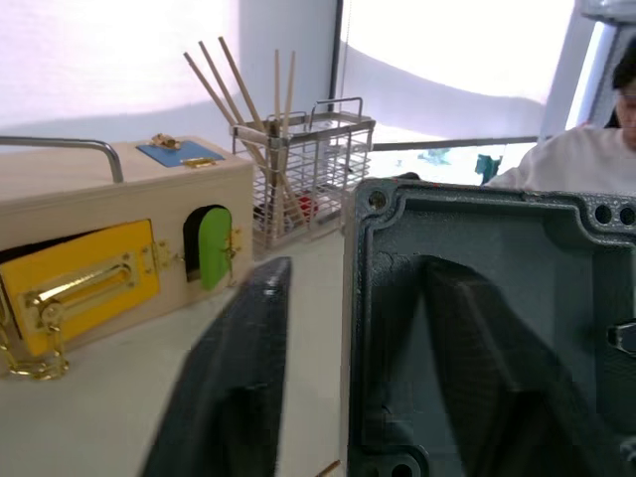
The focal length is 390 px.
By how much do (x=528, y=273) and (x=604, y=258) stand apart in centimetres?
2.2

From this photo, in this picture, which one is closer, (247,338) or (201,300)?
(247,338)

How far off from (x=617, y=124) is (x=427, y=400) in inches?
41.73

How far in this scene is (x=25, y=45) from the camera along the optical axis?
549 mm

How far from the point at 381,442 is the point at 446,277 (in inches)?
1.69

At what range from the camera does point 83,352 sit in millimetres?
319

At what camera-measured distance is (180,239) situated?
35.0cm

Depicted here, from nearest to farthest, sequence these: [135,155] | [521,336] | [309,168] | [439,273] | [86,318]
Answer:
[521,336], [439,273], [86,318], [135,155], [309,168]

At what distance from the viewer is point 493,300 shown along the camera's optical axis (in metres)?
0.07

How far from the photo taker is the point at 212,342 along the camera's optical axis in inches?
2.60

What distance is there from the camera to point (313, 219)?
527mm

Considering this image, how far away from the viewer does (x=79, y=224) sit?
286 millimetres

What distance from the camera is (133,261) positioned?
321 mm

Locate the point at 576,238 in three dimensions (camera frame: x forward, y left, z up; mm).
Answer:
(104, -70, 0)

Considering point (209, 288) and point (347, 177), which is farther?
point (347, 177)

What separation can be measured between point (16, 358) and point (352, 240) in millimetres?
313

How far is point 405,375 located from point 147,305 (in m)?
0.31

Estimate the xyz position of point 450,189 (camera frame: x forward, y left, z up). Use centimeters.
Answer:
(9.8, -3.3, 1.2)

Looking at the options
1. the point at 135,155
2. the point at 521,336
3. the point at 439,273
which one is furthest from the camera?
the point at 135,155

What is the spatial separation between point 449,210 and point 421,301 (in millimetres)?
25

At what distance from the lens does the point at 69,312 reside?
0.29 meters

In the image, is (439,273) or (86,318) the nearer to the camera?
(439,273)

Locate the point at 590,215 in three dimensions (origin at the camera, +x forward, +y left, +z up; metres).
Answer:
(0.101, -0.071, 0.006)
